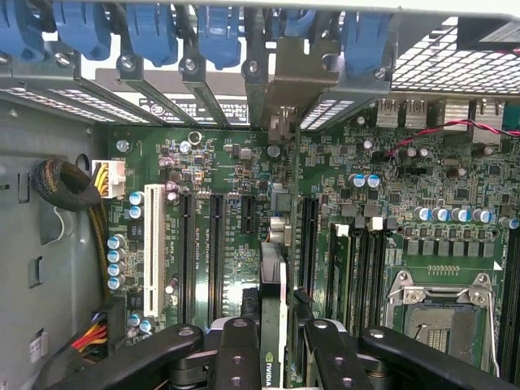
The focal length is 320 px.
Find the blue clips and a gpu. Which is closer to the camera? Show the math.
Blue clips: at (219, 32), depth: about 8.8 cm
Gpu: at (275, 280), depth: about 13.1 cm
Comparison: 8.8 < 13.1
Closer to the camera: blue clips
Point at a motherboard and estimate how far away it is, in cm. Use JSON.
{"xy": [227, 162], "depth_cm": 21.3}
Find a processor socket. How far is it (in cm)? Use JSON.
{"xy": [443, 316], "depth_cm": 22.1}
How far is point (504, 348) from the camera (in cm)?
22.3
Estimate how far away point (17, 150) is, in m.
0.14
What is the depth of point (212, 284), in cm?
21.8
